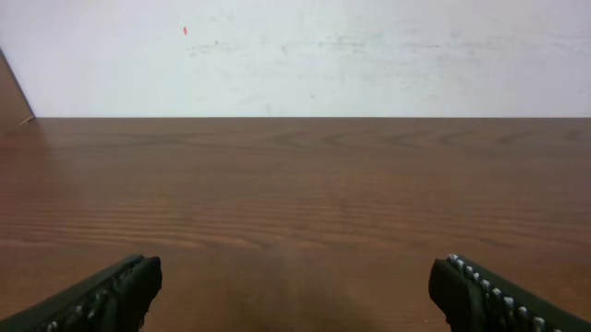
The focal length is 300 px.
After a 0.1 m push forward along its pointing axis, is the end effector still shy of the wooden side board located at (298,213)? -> yes
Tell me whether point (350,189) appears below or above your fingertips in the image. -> above
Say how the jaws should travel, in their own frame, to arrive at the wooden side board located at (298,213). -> 0.002 m right, 0.141 m down, 0.233 m forward
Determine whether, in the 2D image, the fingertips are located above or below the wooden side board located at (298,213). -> below
